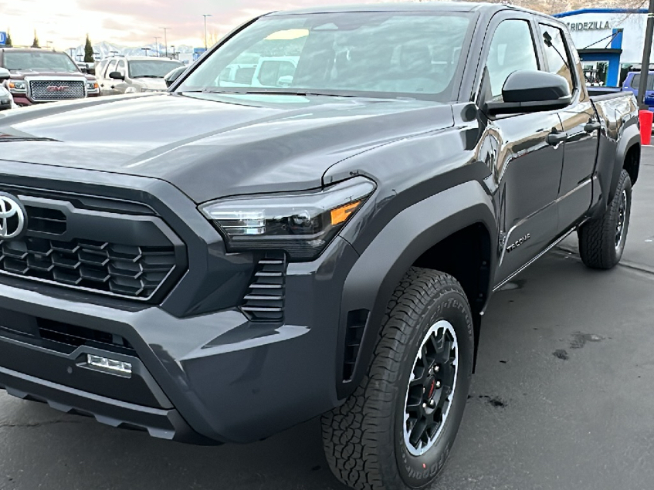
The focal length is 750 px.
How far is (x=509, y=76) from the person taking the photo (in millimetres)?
3094

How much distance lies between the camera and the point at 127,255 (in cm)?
217

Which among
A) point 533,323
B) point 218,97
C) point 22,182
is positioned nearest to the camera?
point 22,182

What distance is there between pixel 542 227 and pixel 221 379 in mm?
2360

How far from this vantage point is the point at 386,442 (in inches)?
94.7

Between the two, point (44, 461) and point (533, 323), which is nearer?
point (44, 461)

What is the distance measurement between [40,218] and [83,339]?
387 mm

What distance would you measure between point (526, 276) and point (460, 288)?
10.4ft

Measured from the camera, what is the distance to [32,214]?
232cm

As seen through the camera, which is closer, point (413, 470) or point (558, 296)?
point (413, 470)

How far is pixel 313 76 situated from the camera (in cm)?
360

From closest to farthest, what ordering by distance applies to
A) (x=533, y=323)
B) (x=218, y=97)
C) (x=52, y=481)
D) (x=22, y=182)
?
(x=22, y=182) → (x=52, y=481) → (x=218, y=97) → (x=533, y=323)

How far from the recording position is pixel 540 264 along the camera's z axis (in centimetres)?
617

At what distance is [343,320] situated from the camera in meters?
2.20

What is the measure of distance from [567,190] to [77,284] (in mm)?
2934

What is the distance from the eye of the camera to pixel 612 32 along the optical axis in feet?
126

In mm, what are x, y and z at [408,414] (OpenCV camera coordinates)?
(292, 610, 2674)

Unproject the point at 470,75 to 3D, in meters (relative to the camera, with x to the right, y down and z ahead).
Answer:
(0.62, -0.73, 3.27)

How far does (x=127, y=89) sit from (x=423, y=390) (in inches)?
613

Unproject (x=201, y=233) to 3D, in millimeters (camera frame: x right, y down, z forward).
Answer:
(-341, -30, 2081)

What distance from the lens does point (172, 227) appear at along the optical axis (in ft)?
6.84

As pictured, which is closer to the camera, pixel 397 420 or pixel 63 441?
pixel 397 420

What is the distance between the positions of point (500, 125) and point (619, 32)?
39241 millimetres
